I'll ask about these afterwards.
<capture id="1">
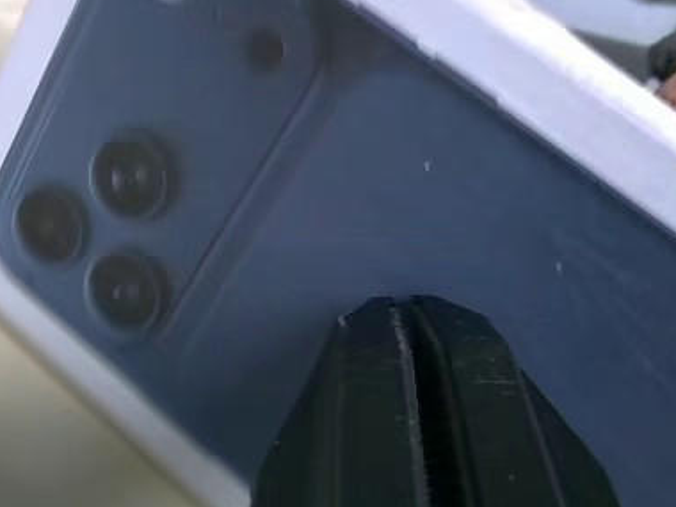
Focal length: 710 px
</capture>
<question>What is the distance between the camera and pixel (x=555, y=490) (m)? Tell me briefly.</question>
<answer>Depth: 0.062 m.</answer>
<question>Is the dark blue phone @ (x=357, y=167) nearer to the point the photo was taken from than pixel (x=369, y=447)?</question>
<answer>No</answer>
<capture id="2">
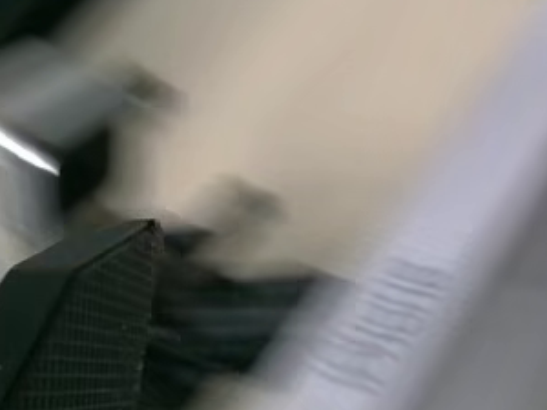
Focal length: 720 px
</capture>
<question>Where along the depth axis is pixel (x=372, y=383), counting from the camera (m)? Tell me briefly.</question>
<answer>Looks like 0.135 m.</answer>
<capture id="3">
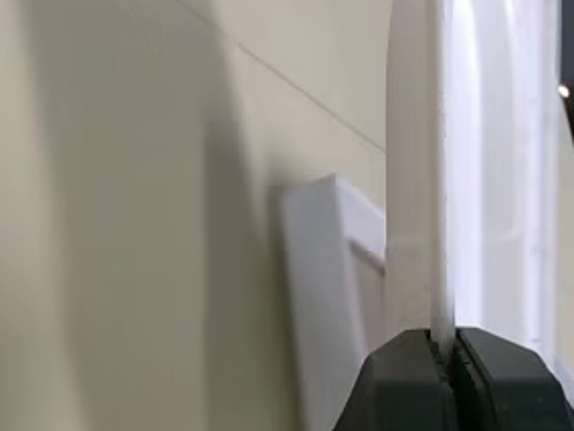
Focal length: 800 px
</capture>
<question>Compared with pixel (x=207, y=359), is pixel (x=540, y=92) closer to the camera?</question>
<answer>Yes</answer>
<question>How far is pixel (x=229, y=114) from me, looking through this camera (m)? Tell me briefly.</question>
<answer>Approximately 0.290 m.</answer>
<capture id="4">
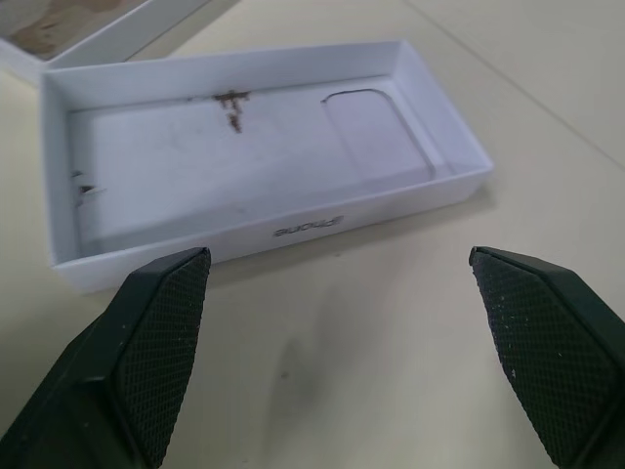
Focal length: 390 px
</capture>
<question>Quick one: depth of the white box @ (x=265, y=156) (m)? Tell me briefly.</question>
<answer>It's roughly 0.202 m from the lens.</answer>
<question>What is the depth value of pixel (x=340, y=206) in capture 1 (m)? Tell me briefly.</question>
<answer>Looks like 0.109 m.</answer>
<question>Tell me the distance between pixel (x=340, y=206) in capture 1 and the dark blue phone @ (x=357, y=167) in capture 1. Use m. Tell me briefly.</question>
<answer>I get 0.007 m.</answer>
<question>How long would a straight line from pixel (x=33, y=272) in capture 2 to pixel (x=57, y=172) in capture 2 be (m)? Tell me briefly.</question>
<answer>Somewhere around 0.120 m.</answer>
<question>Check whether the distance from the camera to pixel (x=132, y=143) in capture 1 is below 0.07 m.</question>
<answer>No</answer>
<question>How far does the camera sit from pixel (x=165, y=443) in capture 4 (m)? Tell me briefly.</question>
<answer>0.070 m, roughly.</answer>
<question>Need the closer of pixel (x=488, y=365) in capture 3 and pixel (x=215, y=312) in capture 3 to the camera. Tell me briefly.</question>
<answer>pixel (x=488, y=365) in capture 3</answer>
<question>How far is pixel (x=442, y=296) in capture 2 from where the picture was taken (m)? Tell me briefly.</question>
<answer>I'd say 0.137 m.</answer>
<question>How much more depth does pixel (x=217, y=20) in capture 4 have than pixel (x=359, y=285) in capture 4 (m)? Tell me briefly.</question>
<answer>0.080 m, approximately.</answer>
